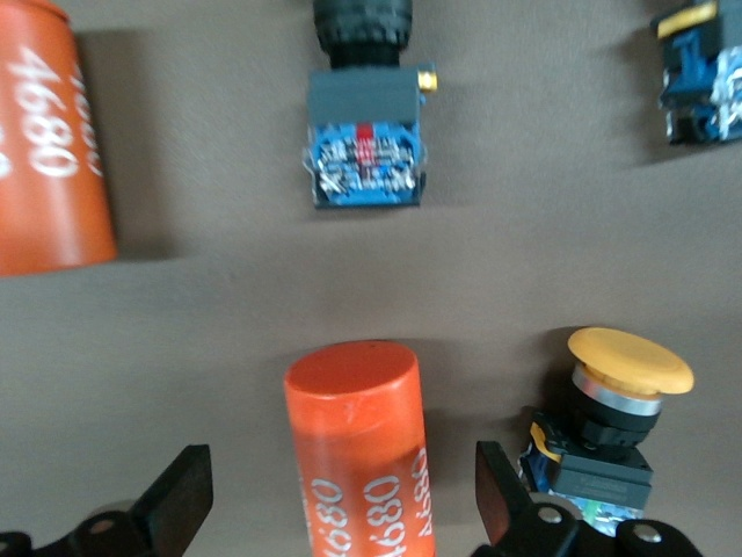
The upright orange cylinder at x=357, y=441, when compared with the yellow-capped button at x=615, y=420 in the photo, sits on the left.
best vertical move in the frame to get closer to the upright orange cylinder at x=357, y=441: up
